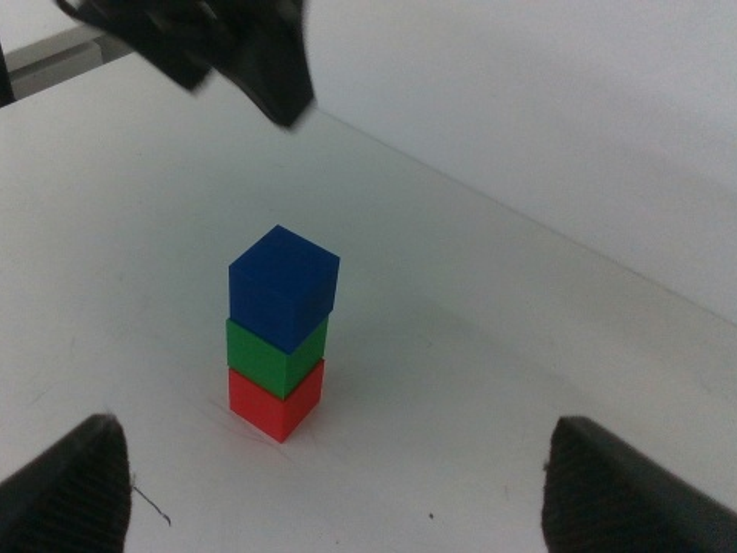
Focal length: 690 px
<question>More than 1 inch wide: is that true of the blue cube at 284,271? Answer in JSON.</question>
<answer>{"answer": true}</answer>
